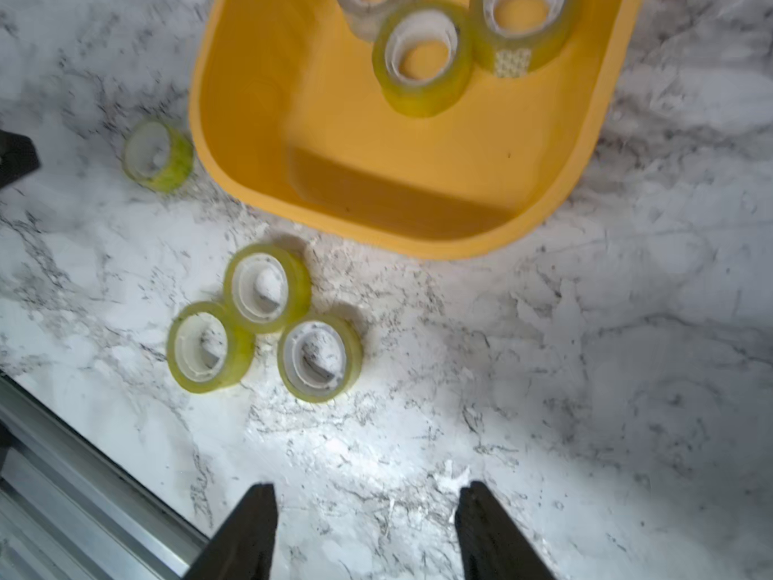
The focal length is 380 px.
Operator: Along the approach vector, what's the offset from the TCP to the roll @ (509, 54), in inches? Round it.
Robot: Roughly 6 inches.
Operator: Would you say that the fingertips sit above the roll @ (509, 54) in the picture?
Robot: No.
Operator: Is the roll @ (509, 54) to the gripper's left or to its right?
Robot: Right, no doubt.
